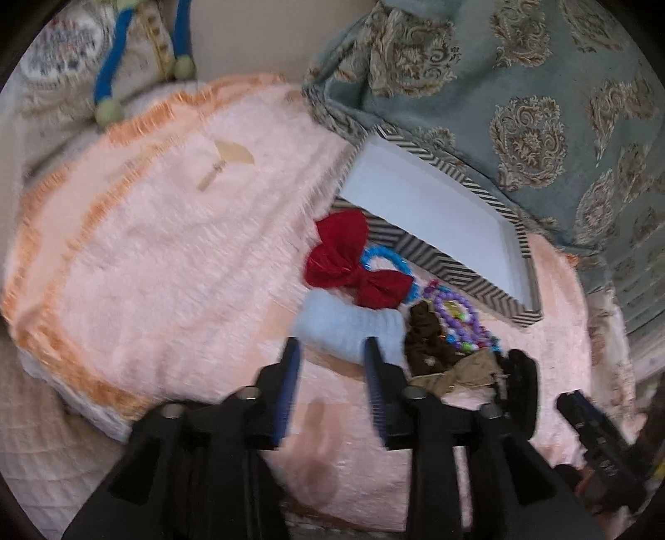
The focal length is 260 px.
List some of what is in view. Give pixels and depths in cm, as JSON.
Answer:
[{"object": "pale blue scrunchie", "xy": [353, 328], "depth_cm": 18.4}, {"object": "pink plush cover", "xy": [166, 249], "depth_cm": 19.1}]

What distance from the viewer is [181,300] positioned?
6.94 inches

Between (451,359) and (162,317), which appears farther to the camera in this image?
(451,359)

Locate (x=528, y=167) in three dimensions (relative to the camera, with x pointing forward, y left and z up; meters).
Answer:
(0.386, -0.415, 0.236)

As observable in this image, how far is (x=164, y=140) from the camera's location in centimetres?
26.1

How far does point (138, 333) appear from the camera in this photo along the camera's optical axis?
154mm

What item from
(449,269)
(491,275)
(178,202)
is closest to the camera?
(178,202)

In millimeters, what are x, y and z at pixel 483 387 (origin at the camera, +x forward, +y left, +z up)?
(222, -162, -117)

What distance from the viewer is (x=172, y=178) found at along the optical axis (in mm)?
237

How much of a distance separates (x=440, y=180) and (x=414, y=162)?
56 mm

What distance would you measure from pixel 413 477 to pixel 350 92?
0.519 meters

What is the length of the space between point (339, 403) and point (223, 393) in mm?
89

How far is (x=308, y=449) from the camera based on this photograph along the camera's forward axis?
0.158m

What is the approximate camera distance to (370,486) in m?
0.154

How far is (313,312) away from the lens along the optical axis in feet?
0.600

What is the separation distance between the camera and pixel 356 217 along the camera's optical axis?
0.736 ft

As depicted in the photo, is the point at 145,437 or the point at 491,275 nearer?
the point at 145,437
